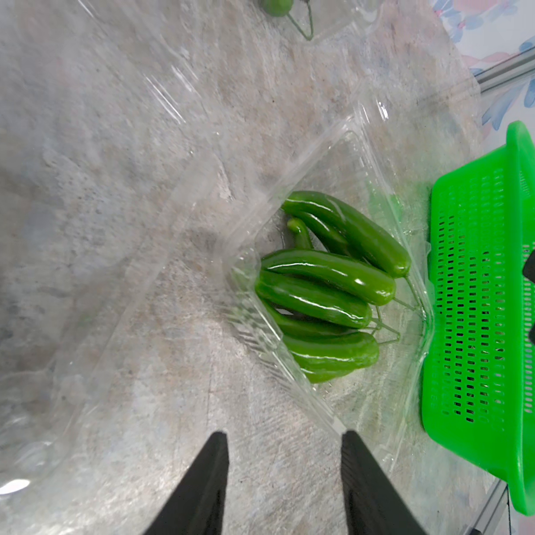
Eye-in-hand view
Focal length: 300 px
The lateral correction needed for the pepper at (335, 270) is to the right.
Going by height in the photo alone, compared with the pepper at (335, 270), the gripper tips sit lower.
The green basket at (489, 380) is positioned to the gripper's right.
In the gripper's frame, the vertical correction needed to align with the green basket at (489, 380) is 12 cm down.
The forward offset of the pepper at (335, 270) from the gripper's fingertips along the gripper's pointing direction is 10 cm.
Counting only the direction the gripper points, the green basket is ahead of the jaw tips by 14 cm.
